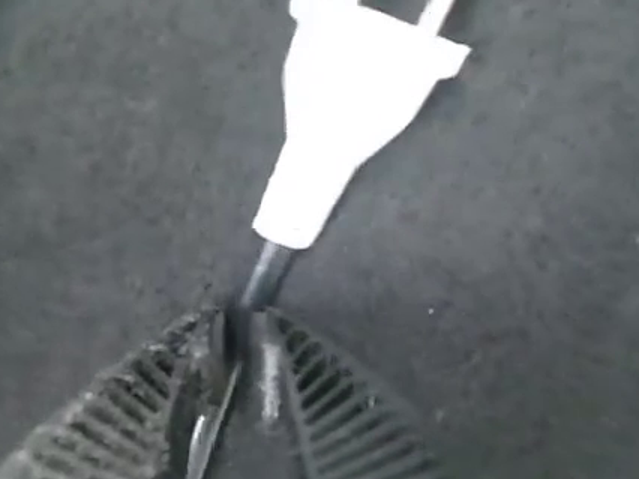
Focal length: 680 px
> Along the viewing direction, how far away is the white two-prong plug at pixel (x=360, y=87)? A rough figure will do. Say it as you would aloud.
ten centimetres
> Tell me the distance from the viewpoint to pixel (x=576, y=298). A rough figure will do. Say it as you would aloud.
eleven centimetres
> distance camera pixel (x=623, y=355)
A rough figure will do. Say it as you would aloud.
twelve centimetres
> Check whether the distance from the camera to pixel (x=114, y=237) is below 7 centimetres.
no
> Between pixel (x=623, y=355) and pixel (x=168, y=299), how far is it? A rough figure will do. Say it as you would aloud.
eight centimetres
> Tell me the distance from the camera to pixel (x=282, y=242). A rough figure will do. Say it as you would aloud.
eleven centimetres
